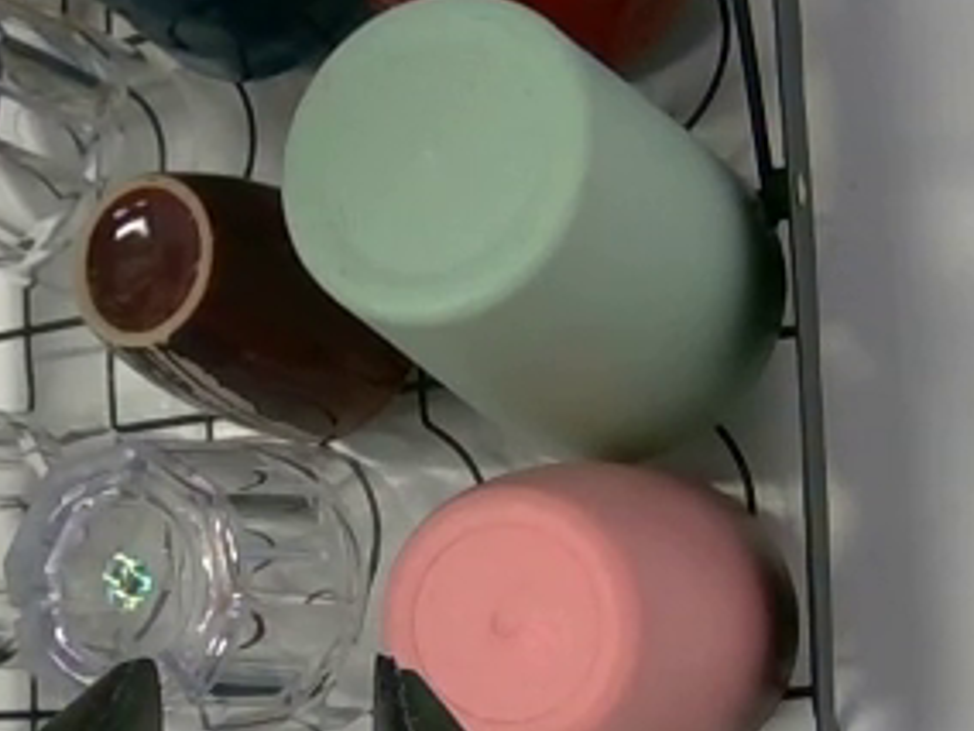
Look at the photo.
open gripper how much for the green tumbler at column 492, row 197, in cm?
6.2 cm.
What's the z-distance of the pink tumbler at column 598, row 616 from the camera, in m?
0.243 m.
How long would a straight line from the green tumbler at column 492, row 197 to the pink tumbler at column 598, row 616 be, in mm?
76 mm.
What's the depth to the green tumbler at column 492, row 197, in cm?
23.3 cm.
